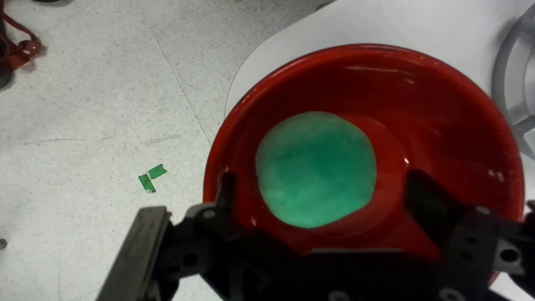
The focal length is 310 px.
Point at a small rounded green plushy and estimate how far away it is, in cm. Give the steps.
Pixel: (316, 166)
Endpoints: (259, 187), (372, 148)
Span in pixels = √((372 − 259)² + (187 − 148)²) = 120 px
Physical span ≈ 6.1 cm
Distance from the camera = focal length × physical span / span in pixels = 310 × 6.1 / 120 = 15.8 cm
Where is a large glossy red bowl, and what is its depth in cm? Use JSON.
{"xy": [429, 120], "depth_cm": 16.4}
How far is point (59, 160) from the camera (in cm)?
75.2
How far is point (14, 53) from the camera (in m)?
0.708
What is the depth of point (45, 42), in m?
0.706
